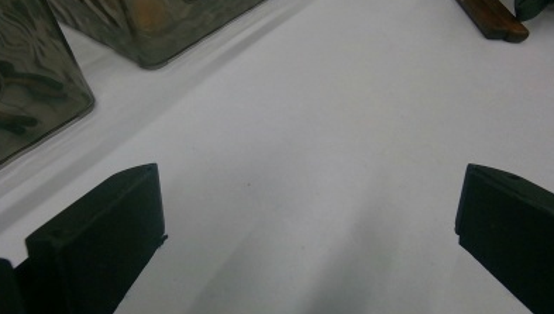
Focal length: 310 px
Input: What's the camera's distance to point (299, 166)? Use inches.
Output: 6.3 in.
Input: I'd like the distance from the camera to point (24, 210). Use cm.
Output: 13.5 cm.
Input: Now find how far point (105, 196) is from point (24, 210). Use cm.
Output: 9.9 cm.
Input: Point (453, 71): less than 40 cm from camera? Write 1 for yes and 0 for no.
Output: 1
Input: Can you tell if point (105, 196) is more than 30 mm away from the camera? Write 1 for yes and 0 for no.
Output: 1
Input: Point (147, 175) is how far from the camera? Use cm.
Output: 8.0 cm.
